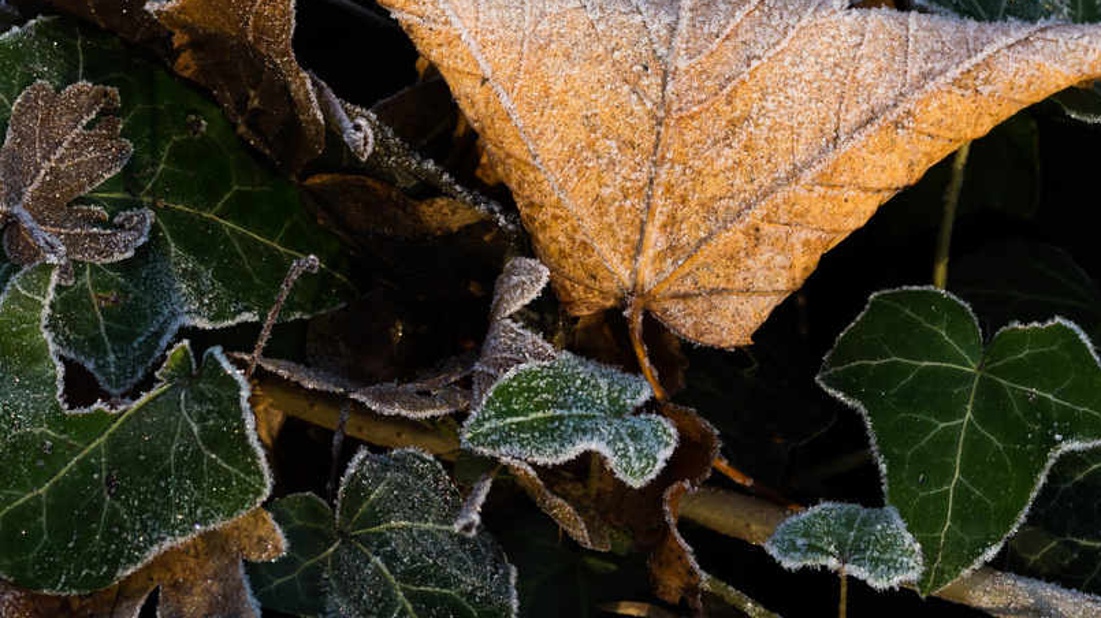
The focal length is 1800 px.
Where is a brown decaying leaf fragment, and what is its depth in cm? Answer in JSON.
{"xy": [684, 101], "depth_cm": 26.5}
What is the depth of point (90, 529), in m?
0.250
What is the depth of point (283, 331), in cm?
28.2
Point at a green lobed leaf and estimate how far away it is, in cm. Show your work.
Location: (170, 178)
Opposite edges: (2, 37), (255, 316)
Apparent span = sqrt((255 - 2)^2 + (316 - 37)^2) = 377 px
Physical span: about 5.8 cm
Depth = focal length * physical span / apparent span = 1800 * 5.8 / 377 = 27.7 cm
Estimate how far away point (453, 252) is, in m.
0.278
